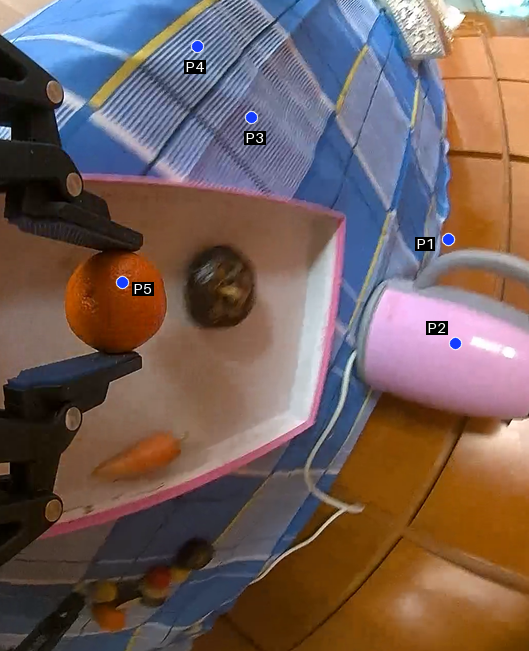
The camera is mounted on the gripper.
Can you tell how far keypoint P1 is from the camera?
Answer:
Roughly 53.5 cm from the viewpoint.
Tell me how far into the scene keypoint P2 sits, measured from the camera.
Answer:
Roughly 28.6 cm from the viewpoint.
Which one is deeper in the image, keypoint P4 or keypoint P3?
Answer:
Keypoint P3 is more distant.
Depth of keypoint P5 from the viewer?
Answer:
Estimated at 8.9 cm.
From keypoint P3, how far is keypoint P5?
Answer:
I'd say 15.9 cm.
